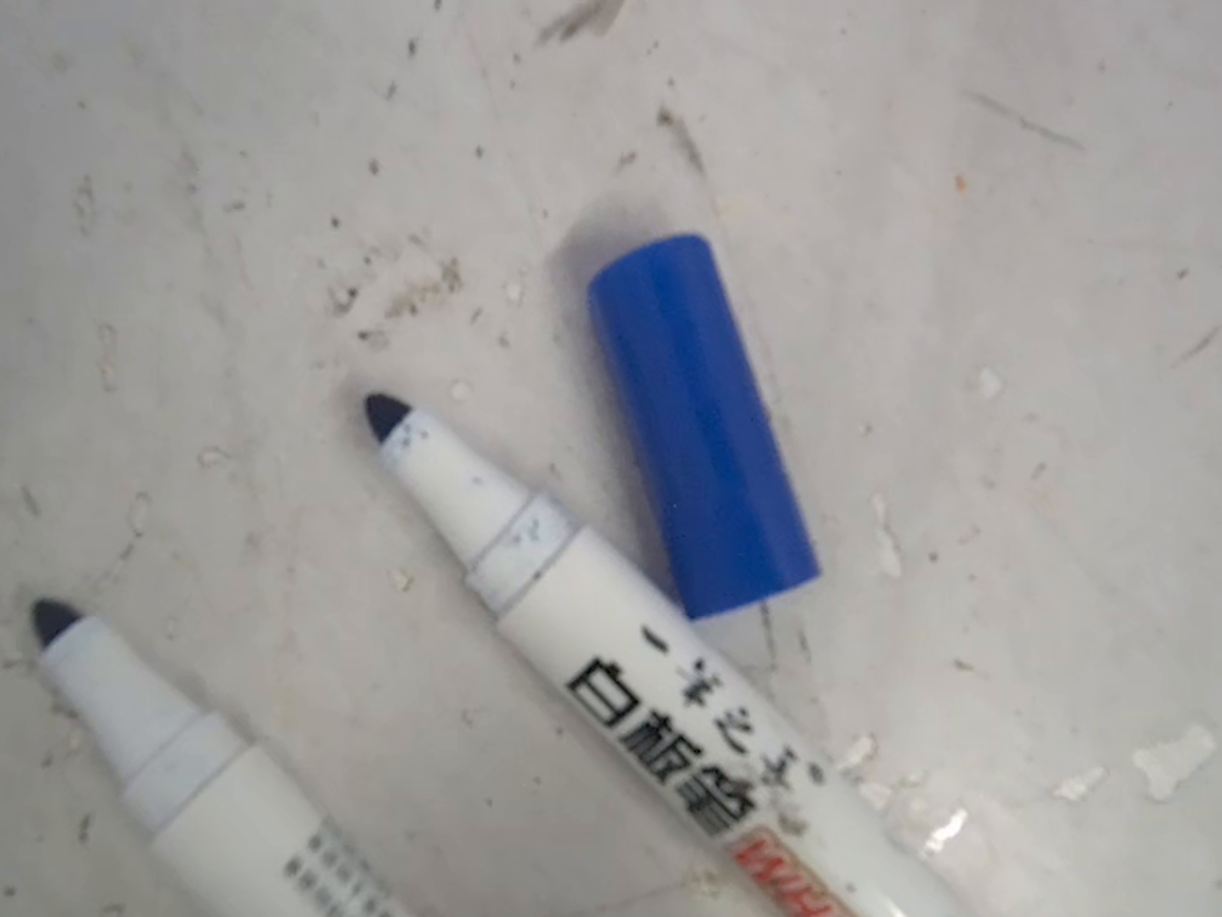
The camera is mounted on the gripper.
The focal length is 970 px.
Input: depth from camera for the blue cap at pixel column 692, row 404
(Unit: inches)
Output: 3.7 in
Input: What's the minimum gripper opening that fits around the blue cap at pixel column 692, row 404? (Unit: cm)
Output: 1.3 cm
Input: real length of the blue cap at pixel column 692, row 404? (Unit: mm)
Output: 34 mm
